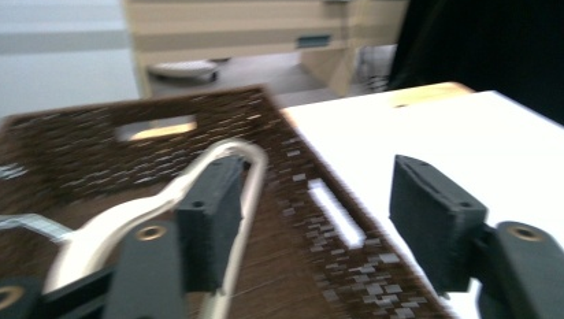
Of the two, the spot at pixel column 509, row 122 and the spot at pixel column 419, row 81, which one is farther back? spot at pixel column 419, row 81
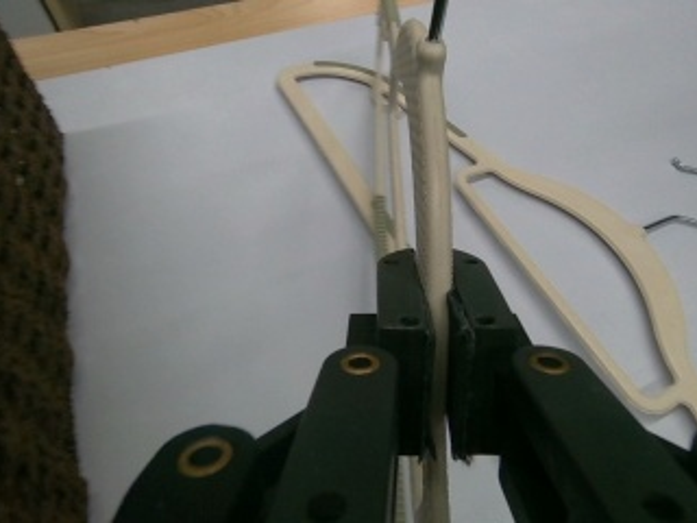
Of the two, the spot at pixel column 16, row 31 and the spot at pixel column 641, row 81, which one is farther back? spot at pixel column 16, row 31
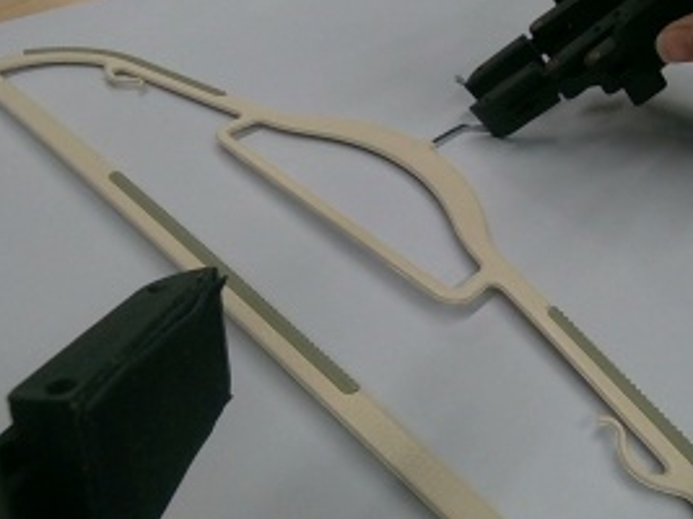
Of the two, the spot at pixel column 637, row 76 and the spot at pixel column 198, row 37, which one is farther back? spot at pixel column 198, row 37
